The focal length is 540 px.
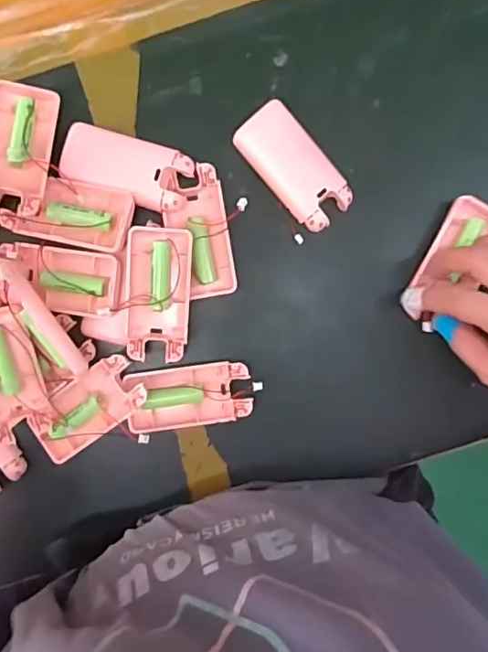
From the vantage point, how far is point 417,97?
418mm

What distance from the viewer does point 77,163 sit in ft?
1.28

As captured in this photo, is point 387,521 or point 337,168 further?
point 337,168

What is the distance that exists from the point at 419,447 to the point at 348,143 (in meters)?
0.24

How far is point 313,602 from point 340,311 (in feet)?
0.72

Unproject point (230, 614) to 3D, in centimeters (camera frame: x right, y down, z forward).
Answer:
(-0.7, 15.0, 27.2)

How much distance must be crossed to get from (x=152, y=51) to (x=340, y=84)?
0.14 meters

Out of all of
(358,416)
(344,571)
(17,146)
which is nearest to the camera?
(344,571)

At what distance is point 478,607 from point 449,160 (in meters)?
0.31

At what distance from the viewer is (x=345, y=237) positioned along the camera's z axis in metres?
0.41

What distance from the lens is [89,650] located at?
0.24 m

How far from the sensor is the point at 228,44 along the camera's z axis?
0.41m

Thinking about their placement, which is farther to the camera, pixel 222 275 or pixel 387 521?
pixel 222 275

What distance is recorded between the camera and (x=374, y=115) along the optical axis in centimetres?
41.3

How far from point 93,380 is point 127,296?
0.07m

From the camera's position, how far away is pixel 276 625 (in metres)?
0.26

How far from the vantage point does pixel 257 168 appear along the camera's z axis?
40.6 cm

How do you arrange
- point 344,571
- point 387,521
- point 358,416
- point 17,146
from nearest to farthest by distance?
point 344,571
point 387,521
point 17,146
point 358,416

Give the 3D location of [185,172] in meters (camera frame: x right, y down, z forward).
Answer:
(-0.042, -0.109, 0.389)

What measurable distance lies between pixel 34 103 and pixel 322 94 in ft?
0.68

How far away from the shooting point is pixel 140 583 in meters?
0.31

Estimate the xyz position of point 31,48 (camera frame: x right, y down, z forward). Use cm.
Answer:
(-15.4, -20.0, 39.4)
